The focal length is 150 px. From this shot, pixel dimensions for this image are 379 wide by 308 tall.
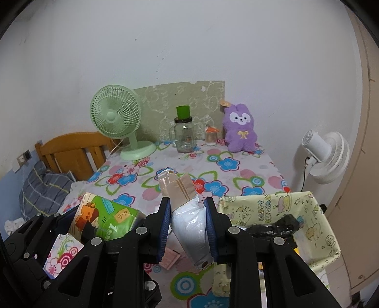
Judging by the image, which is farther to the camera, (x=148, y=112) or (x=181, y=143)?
(x=148, y=112)

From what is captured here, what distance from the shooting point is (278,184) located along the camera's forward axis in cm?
38.8

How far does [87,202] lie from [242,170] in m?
0.45

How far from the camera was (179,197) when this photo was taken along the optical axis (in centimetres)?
12.0

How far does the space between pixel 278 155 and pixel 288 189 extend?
0.44 m

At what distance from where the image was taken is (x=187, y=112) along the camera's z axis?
1.835ft

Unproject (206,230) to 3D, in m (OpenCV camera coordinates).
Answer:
(0.012, 0.055, 0.099)

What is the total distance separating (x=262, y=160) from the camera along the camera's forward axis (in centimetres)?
51.7

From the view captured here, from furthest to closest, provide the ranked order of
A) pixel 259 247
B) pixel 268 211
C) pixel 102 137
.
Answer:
1. pixel 102 137
2. pixel 268 211
3. pixel 259 247

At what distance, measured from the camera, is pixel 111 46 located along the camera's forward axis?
530 millimetres

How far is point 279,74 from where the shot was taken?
1.790 ft

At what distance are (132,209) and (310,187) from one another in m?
1.20

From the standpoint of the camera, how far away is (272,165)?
0.48 m

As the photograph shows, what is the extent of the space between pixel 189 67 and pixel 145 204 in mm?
572

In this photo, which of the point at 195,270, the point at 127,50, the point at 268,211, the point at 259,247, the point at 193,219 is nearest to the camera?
the point at 259,247

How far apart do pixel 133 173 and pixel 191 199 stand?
44.5 cm

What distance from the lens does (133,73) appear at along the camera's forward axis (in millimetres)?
606

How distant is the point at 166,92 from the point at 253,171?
49.7 cm

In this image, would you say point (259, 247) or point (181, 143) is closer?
point (259, 247)

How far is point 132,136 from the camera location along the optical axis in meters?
0.62

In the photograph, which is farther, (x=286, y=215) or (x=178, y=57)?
(x=178, y=57)

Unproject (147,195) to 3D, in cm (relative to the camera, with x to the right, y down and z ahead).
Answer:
(-11.9, 11.7, 40.2)

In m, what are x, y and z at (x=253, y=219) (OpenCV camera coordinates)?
(0.123, 0.122, 0.248)
